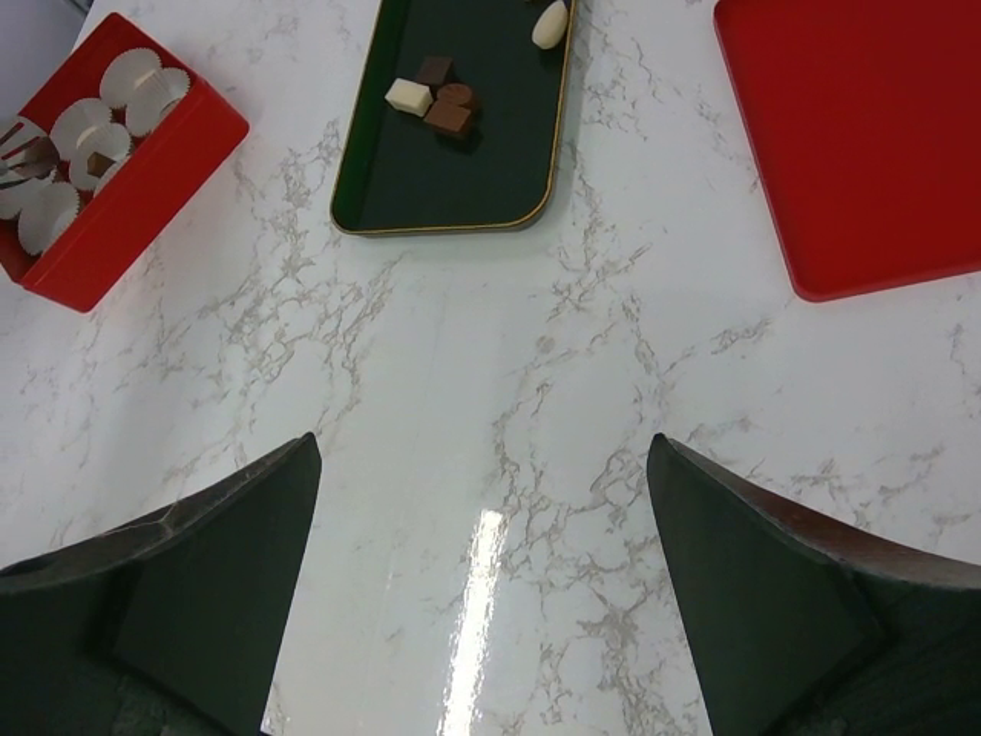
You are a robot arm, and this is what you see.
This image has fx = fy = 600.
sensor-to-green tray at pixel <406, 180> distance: 0.487 m.
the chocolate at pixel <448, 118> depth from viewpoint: 0.470 m.
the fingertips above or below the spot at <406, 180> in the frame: Below.
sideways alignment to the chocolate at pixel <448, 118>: Left by 0.027 m.
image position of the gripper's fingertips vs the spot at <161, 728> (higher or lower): Higher.
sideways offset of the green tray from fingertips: Left by 0.062 m.
